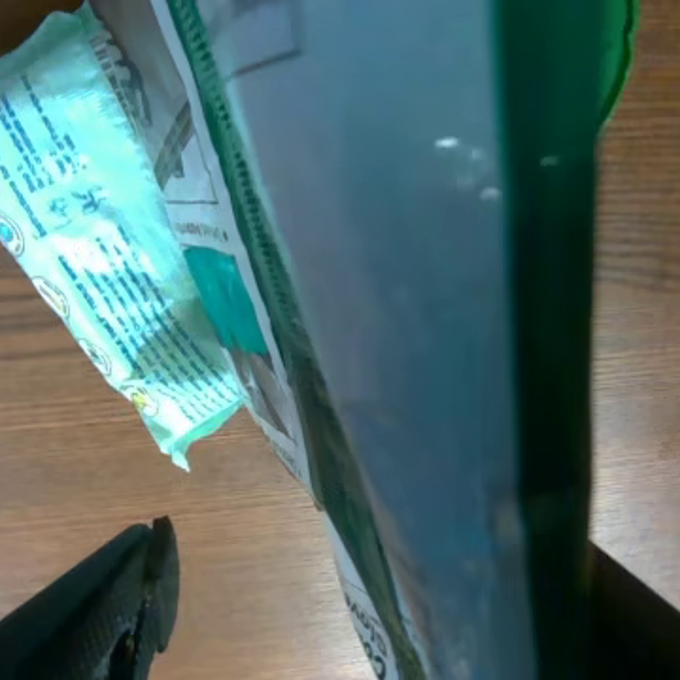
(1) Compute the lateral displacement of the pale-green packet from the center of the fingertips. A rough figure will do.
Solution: 3 in left, roughly.
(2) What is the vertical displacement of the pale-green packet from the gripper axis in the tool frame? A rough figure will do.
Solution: Around 2 in up, I think.
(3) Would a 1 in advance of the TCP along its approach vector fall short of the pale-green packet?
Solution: yes
